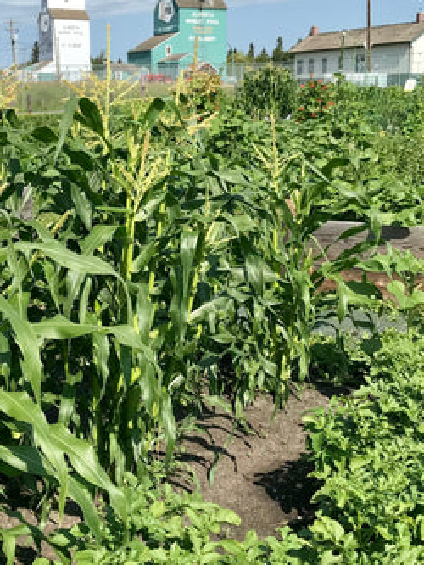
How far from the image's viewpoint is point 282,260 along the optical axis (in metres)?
3.47

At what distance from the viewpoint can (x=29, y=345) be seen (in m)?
1.74

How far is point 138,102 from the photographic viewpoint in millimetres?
4367

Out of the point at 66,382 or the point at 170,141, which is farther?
the point at 170,141

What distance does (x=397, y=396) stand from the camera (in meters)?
3.09

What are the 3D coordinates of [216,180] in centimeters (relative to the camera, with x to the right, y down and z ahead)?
(2, -40, 297)

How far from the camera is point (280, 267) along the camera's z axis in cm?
348

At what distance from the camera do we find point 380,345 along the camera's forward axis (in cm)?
359

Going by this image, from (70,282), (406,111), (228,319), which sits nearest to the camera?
(70,282)

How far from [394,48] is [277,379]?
69707 mm

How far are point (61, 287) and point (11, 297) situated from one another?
1.22ft

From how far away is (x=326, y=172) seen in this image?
12.7ft

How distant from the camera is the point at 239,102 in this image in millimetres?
16887

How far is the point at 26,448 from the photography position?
201 cm

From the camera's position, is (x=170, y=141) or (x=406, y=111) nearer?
(x=170, y=141)

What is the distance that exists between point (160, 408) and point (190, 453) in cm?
82

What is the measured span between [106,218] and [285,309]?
3.63 ft

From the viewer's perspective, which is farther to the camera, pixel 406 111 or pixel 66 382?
pixel 406 111

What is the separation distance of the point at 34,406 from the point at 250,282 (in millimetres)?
1298

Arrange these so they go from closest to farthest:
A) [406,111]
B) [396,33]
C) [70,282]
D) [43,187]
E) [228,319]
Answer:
[70,282], [43,187], [228,319], [406,111], [396,33]

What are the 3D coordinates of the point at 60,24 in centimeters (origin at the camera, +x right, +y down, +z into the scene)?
(-1245, -2123, 6054)

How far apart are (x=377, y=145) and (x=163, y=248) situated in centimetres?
744

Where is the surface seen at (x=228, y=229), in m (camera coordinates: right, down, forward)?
(0.07, -0.22, 3.20)
